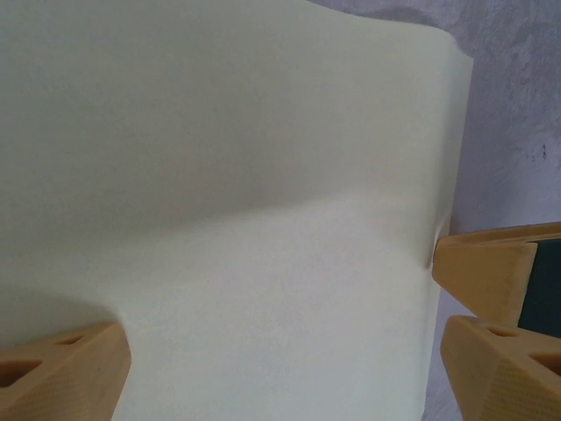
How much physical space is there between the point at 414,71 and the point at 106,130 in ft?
0.395

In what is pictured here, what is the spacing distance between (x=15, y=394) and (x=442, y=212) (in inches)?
6.91

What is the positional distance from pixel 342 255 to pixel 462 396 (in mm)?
63

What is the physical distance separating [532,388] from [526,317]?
0.065 metres

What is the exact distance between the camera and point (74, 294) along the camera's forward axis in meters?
0.085

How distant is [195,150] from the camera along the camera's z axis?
9.6cm

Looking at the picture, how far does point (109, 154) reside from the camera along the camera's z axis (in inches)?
3.30

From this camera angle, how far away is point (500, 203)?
0.684 feet

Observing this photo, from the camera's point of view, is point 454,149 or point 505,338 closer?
point 505,338

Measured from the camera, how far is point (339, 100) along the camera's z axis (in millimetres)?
122

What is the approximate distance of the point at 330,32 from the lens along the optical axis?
0.114 meters

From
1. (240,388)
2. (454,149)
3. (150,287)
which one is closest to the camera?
(150,287)

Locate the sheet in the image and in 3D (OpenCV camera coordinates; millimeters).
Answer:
(264, 219), at (-4, 4, 113)

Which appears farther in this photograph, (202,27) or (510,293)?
(510,293)

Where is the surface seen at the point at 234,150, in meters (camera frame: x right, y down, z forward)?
(-0.013, -0.017, 0.102)

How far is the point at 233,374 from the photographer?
0.118m

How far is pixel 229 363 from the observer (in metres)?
0.116

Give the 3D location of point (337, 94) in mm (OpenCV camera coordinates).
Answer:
(22, -40, 120)
